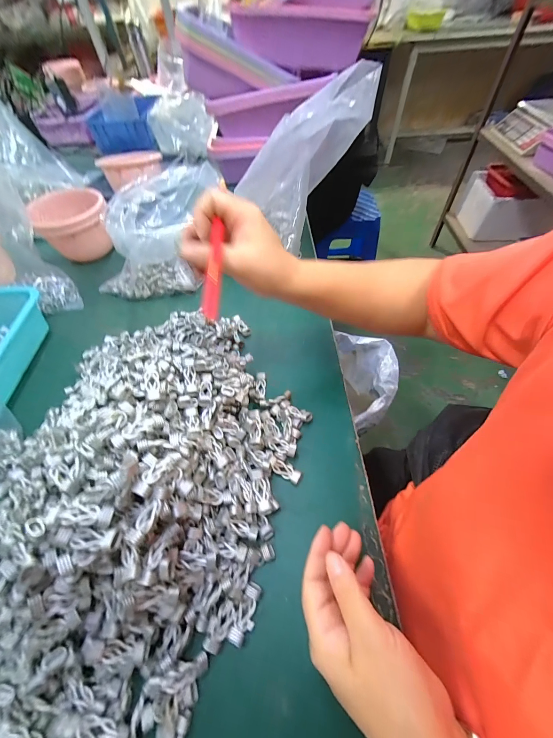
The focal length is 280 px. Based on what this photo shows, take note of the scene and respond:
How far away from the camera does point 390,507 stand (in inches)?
15.22

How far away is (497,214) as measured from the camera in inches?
46.66

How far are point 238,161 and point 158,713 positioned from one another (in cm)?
95.0

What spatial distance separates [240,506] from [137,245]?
1.312ft

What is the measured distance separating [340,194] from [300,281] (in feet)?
3.509

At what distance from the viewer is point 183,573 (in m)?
0.253

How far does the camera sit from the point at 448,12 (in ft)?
4.126

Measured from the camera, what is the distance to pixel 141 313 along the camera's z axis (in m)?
0.528

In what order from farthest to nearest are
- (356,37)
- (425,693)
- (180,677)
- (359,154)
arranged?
(359,154) → (356,37) → (180,677) → (425,693)

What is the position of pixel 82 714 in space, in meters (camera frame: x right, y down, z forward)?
(-0.152, 0.270, 0.220)

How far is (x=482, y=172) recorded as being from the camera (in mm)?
1205

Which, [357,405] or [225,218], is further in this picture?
[357,405]

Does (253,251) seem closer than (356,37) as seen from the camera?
Yes

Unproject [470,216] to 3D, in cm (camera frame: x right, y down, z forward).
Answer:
(88.5, -69.6, 128.3)

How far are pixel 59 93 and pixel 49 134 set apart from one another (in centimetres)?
22.6

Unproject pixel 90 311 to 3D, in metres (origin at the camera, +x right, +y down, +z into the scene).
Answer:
(-0.359, -0.111, 0.541)

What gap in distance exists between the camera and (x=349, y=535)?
0.812ft

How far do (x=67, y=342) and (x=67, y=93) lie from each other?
4.260ft

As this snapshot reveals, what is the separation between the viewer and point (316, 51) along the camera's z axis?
21.81 inches

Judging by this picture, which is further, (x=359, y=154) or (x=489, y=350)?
(x=359, y=154)

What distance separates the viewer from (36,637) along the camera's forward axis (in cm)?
22.4

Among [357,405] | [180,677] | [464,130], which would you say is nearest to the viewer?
[180,677]

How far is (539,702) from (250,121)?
944mm
